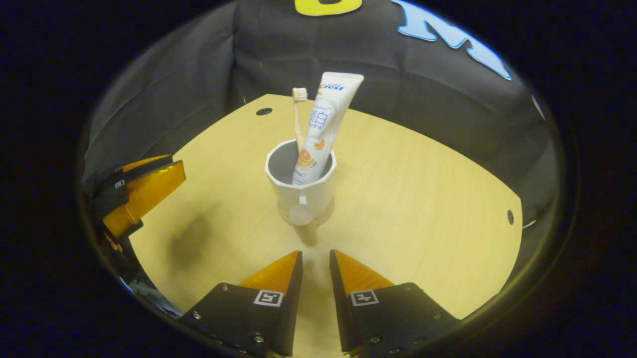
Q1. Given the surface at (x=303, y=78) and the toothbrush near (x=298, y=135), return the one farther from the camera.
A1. the surface at (x=303, y=78)

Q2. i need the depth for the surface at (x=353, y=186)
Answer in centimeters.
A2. 29.3 cm

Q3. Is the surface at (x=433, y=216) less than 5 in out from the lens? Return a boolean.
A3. false

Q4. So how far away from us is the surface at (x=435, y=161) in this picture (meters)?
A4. 0.324 m

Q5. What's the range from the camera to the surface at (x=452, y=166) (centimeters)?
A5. 31.1 cm

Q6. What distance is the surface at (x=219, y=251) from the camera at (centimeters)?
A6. 22.0 cm

